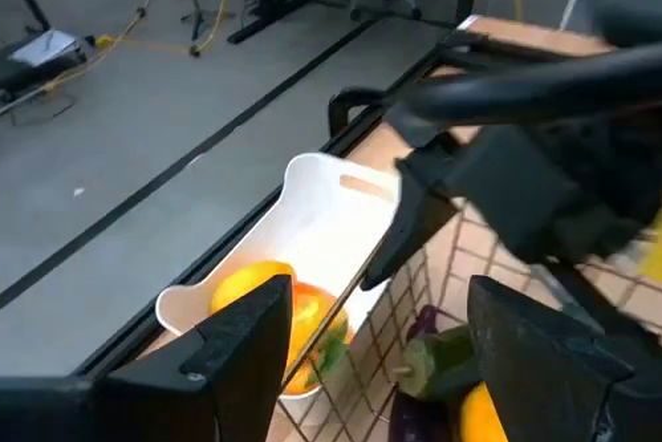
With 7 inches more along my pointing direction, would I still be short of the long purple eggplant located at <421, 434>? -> No.
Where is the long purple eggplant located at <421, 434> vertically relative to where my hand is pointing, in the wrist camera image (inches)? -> 5.9 inches down.
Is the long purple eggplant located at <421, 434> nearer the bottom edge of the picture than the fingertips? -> Yes.
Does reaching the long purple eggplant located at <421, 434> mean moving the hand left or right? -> Right.
